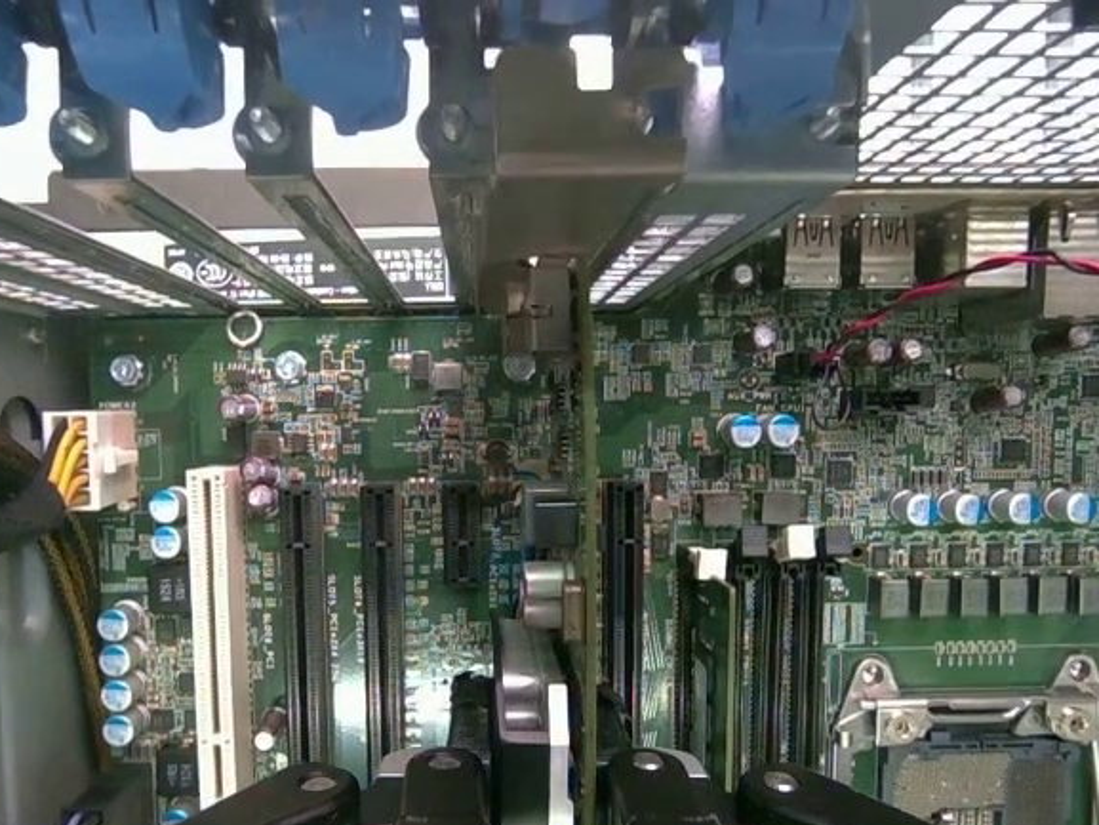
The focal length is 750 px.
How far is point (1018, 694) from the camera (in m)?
0.196
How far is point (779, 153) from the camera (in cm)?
8.1
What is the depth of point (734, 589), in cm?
17.3
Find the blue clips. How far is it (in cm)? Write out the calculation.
Position in the image: (338, 67)
Edge pixels: (282, 67), (408, 67)
Span in pixels = 408 - 282 = 126 px
Real span ≈ 1.2 cm
Depth = focal length * real span / span in pixels = 750 * 1.2 / 126 = 7.1 cm
